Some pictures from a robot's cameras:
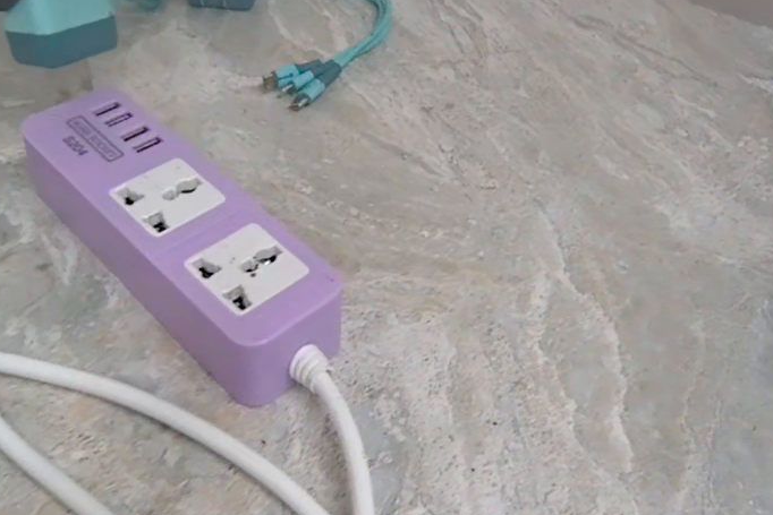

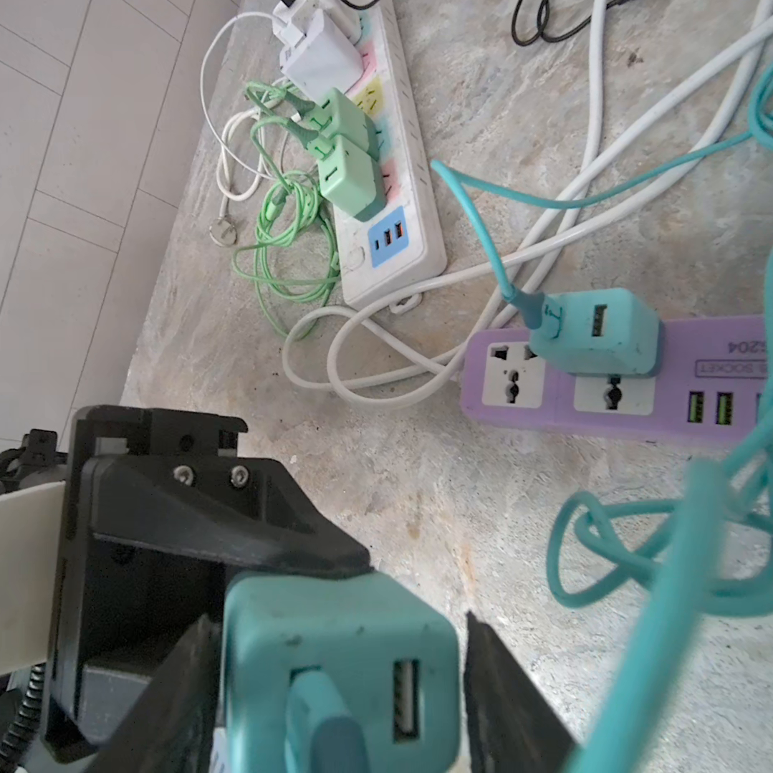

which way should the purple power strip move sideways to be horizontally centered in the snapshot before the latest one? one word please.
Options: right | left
right
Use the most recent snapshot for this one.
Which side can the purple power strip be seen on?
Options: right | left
right
